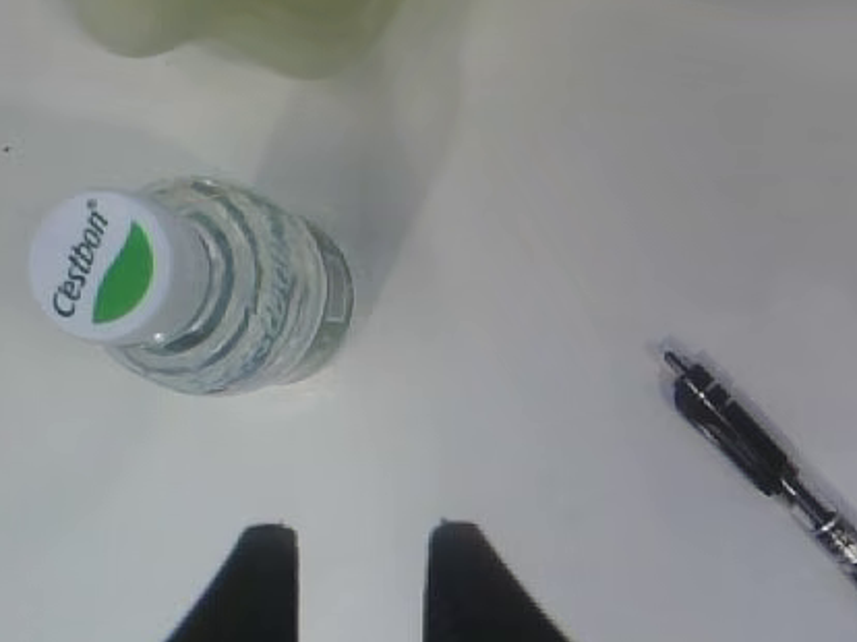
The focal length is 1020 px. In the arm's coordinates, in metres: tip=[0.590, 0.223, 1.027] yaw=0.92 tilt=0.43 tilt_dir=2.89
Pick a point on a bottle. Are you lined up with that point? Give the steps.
Bottle: at (212, 290)
Going straight down, the gripper lands at: (470, 439)
Gap right in the picture ≈ -0.048 m
Gap up in the picture ≈ 0.043 m
Picture right, in the arm's axes = (cos(yaw), sin(yaw)) = (cos(0.92), sin(0.92)) = (0.606, 0.796)
Picture up, in the arm's axes = (-sin(yaw), cos(yaw)) = (-0.796, 0.606)
Move = gap right × picture right + gap up × picture up = -0.048 × (0.606, 0.796) + 0.043 × (-0.796, 0.606) = (-0.063, -0.012) m
Goal = tip + move = (0.590, 0.223) + (-0.063, -0.012) = (0.527, 0.211) m
Length of the move = √((-0.063)² + (-0.012)²) = 0.064 m
Lined up (within 0.02 m)? 0.064 ≥ 0.02, so no
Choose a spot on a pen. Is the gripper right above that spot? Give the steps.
Pen: at (704, 400)
Going straight down, the gripper lands at: (470, 439)
Gap right in the picture ≈ 0.080 m
Gap up in the picture ≈ 0.016 m
Picture right, in the arm's axes = (cos(yaw), sin(yaw)) = (cos(0.92), sin(0.92)) = (0.606, 0.796)
Picture up, in the arm's axes = (-sin(yaw), cos(yaw)) = (-0.796, 0.606)
Move = gap right × picture right + gap up × picture up = 0.080 × (0.606, 0.796) + 0.016 × (-0.796, 0.606) = (0.036, 0.073) m
Goal = tip + move = (0.590, 0.223) + (0.036, 0.073) = (0.626, 0.296) m
Length of the move = √(0.036² + 0.073²) = 0.081 m
Lined up (within 0.02 m)? 0.081 ≥ 0.02, so no
